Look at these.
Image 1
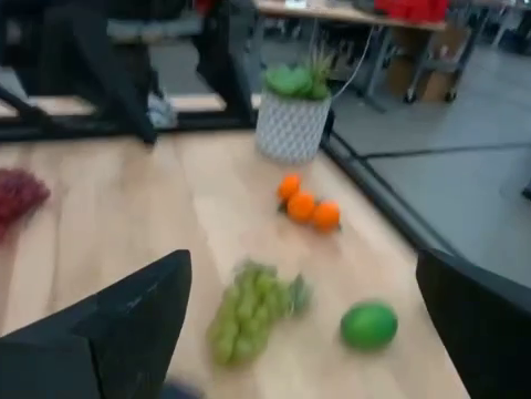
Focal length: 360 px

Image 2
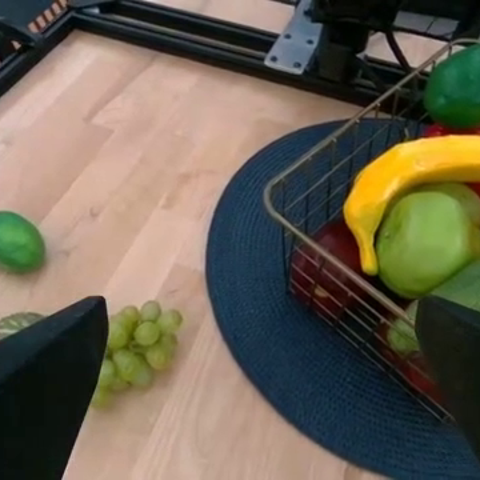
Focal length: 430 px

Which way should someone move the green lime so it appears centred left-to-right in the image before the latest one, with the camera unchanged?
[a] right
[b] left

b

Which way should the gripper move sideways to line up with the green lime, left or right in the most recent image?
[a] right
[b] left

b

